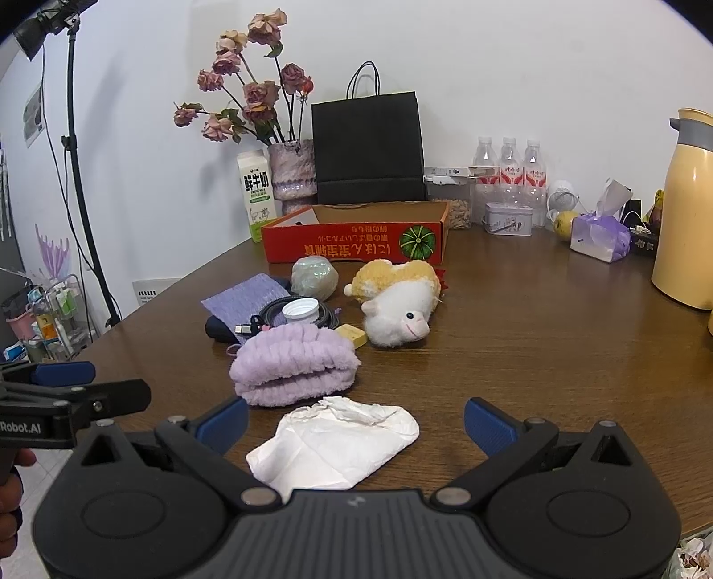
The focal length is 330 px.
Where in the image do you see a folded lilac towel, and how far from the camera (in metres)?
[297, 372], 0.246 metres

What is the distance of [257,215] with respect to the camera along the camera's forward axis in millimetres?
772

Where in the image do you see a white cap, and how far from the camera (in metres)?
[302,311], 0.357 metres

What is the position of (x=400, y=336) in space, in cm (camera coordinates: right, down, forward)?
(4.0, 1.4, 30.5)

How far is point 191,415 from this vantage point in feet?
0.85

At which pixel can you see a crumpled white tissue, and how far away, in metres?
(334,446), 0.208 metres

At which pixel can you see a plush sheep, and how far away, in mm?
(397, 303), 312 mm

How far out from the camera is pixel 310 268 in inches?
15.80

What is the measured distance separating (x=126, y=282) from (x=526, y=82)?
1665 mm

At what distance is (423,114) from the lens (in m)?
0.70

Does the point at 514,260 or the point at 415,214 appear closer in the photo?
the point at 514,260

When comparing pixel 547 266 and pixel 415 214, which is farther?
pixel 415 214

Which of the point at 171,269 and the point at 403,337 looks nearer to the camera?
the point at 403,337

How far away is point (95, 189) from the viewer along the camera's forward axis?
3.410 feet

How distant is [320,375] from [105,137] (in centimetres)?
144.6

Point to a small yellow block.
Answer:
[352,335]

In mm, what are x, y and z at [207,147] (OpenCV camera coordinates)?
(-477, -555, 871)

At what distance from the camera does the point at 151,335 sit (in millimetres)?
405

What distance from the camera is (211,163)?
2.939 feet

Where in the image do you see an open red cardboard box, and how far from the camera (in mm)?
(357, 241), 539 mm

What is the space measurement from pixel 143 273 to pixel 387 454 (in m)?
1.38

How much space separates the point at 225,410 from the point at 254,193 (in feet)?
2.48

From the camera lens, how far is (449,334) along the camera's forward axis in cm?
33.8
